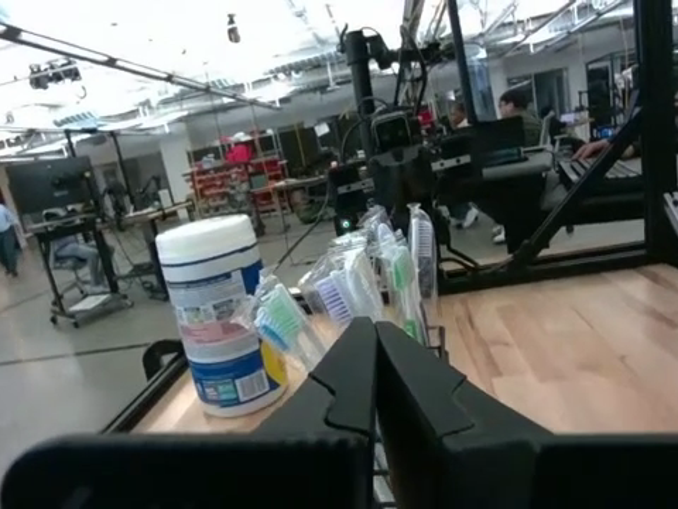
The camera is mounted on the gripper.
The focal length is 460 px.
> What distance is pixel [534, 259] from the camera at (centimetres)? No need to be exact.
about 76 centimetres
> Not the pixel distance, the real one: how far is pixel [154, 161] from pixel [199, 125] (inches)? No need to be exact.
about 24 inches
